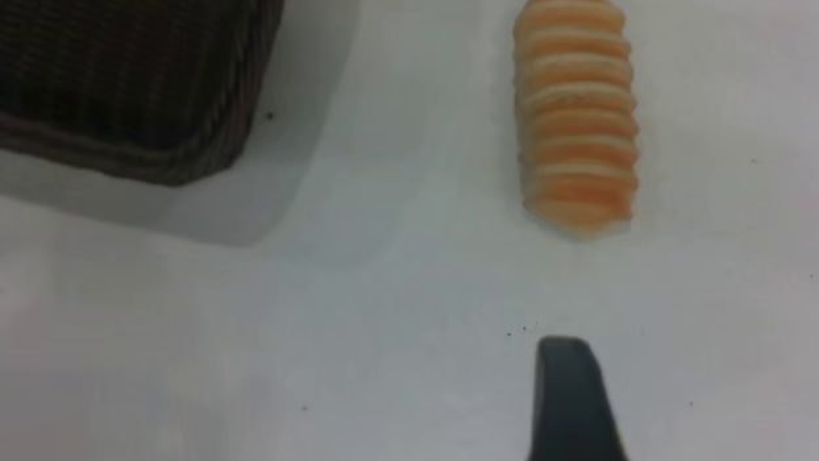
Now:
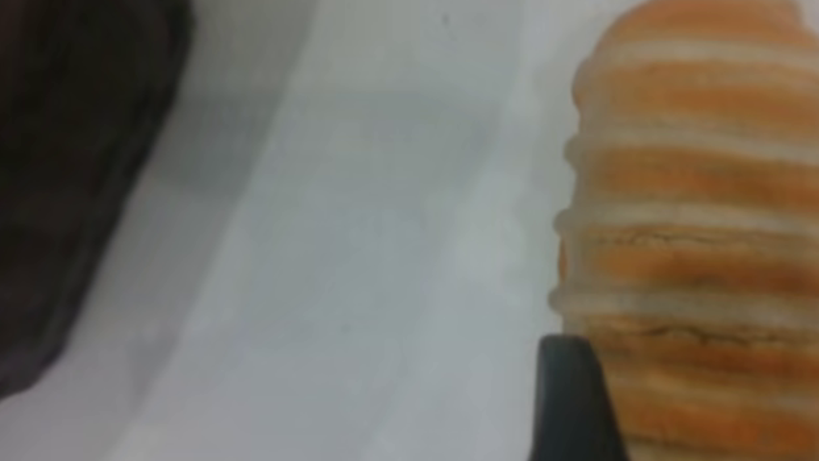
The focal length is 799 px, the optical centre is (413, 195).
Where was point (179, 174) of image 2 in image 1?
[323, 96]
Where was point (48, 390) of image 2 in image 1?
[262, 202]
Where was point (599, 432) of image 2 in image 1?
on the gripper
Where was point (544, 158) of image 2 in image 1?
[510, 75]
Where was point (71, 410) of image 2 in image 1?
[277, 209]
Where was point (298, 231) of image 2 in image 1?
[391, 116]
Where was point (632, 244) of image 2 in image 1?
[561, 72]
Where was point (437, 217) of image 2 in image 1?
[462, 104]
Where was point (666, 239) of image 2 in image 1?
[574, 67]
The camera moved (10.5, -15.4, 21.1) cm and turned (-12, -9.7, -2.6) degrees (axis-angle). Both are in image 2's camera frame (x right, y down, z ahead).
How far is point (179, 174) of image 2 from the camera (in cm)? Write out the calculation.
Same point in image 1: (323, 96)
Lens distortion: small
Without the rotation = (323, 96) rotated by (12, 9.7, 2.6) degrees = (467, -82)
Shift in x = 467 - 179 = 288 px
Pixels from centre = 467 - 413 = 54 px
Depth = (focal length × move right - pixels from centre × move ahead) / shift = (799 × 10.5 - 54 × 21.1) / 288 = (8389.5 - 1139.4) / 288 = 7250.1 / 288 = 25.2 cm
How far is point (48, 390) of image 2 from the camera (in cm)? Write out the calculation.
Same point in image 1: (262, 202)
Lens distortion: small
Without the rotation = (262, 202) rotated by (12, 9.7, 2.6) degrees = (401, 30)
Shift in y = 30 - 390 = -360 px
Pixels from centre = 30 - 195 = -165 px
Depth = (focal length × move down - pixels from centre × move ahead) / shift = (799 × (-15.4) - (-165) × 21.1) / (-360) = (-12304.6 - (-3481.5)) / (-360) = -8823.1 / (-360) = 24.5 cm
